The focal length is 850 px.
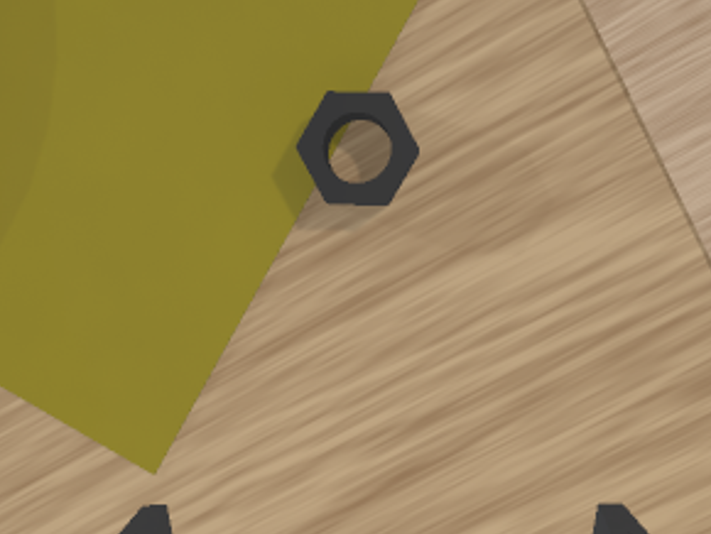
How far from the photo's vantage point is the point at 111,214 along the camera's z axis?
0.284 metres

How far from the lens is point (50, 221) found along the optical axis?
0.936 feet

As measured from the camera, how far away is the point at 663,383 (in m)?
0.273

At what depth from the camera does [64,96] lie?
284mm

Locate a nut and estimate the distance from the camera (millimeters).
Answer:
[332,123], 261 millimeters

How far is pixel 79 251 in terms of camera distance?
11.21 inches

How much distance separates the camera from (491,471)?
0.912ft
